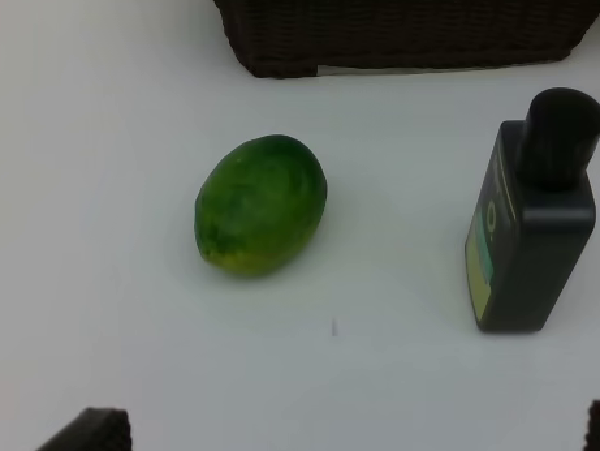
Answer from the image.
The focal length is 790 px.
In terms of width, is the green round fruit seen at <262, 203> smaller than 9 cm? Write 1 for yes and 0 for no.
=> 1
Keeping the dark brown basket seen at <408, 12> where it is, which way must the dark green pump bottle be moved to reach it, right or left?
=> Left
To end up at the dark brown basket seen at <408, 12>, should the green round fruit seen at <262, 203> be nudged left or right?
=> Right
